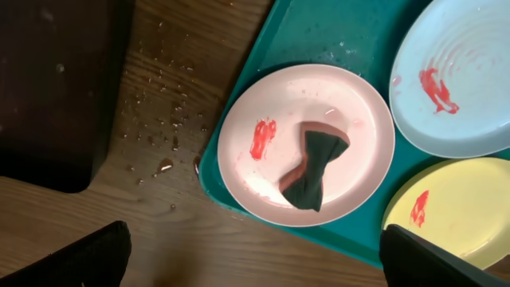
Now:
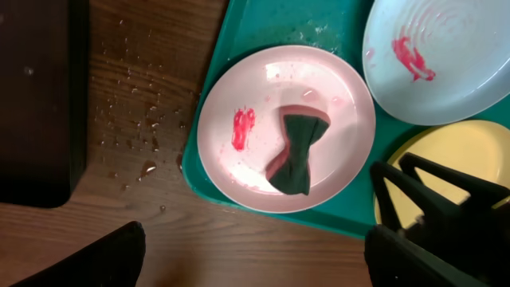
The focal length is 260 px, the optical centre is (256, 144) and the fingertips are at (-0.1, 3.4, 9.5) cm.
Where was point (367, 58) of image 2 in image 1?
[393, 85]
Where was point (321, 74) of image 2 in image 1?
[346, 95]
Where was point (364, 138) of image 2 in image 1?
[381, 162]
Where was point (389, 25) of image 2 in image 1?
[419, 55]
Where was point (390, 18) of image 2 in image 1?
[421, 49]
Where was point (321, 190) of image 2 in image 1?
[332, 209]
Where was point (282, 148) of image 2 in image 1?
[299, 163]
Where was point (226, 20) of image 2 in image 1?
[262, 33]
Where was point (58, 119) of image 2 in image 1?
[87, 109]
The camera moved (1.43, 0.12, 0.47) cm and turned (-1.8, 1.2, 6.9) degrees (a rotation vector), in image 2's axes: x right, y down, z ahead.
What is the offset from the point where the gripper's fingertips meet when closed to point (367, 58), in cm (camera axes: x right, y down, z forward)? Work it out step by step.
Same point in image 1: (393, 85)
Lens distortion: small
Corrected for the turn = (393, 85) rotated by (1.8, -1.2, -6.9) degrees = (379, 61)
Disparity in x = 379 - 367 = 12 px
Pixels from centre = 379 - 256 = 123 px
Depth = (focal length × move right - pixels from centre × move ahead) / disparity = (260 × 1.43 - 123 × 0.47) / 12 = (371.8 - 57.81) / 12 = 313.99 / 12 = 26.2 cm
Right of the camera = (x - centre x) × depth / focal length = (367 - 256) × 26.2 / 260 = 11.2 cm
Down from the camera = (y - centre y) × depth / focal length = (58 - 144) × 26.2 / 260 = -8.7 cm
From the fingertips = (right, down, depth) - fingertips = (11.2, -8.7, 26.2) - (-0.1, 3.4, 9.5) = (11.3, -12.1, 16.7) cm
Between the fingers? no
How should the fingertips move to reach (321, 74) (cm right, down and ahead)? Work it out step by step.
Same point in image 1: (346, 95)
Lens distortion: small
Corrected for the turn = (346, 95) rotated by (1.8, -1.2, -6.9) degrees = (334, 77)
Disparity in x = 334 - 321 = 13 px
Pixels from centre = 334 - 256 = 78 px
Depth = (focal length × move right - pixels from centre × move ahead) / disparity = (260 × 1.43 - 78 × 0.47) / 13 = (371.8 - 36.66) / 13 = 335.14 / 13 = 25.8 cm
Right of the camera = (x - centre x) × depth / focal length = (321 - 256) × 25.8 / 260 = 6.5 cm
Down from the camera = (y - centre y) × depth / focal length = (74 - 144) × 25.8 / 260 = -6.9 cm
From the fingertips = (right, down, depth) - fingertips = (6.5, -6.9, 25.8) - (-0.1, 3.4, 9.5) = (6.6, -10.3, 16.3) cm
Between the fingers? no
